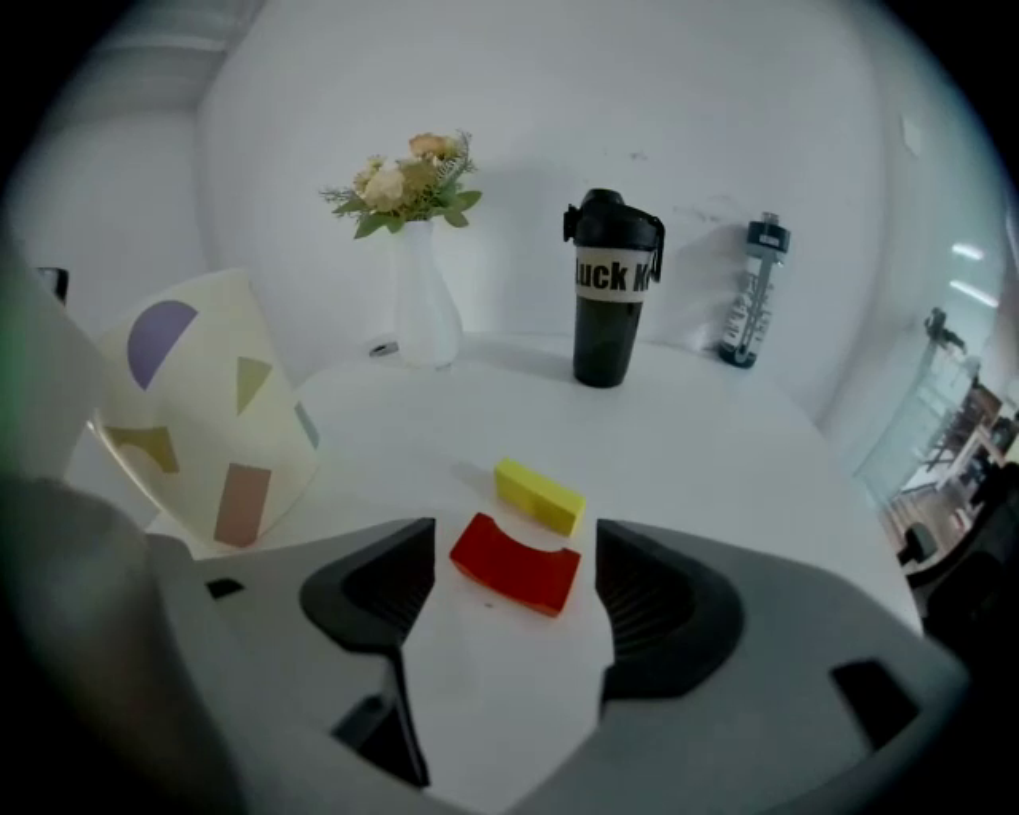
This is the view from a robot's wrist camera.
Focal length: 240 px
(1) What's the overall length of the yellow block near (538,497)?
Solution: Somewhere around 60 millimetres.
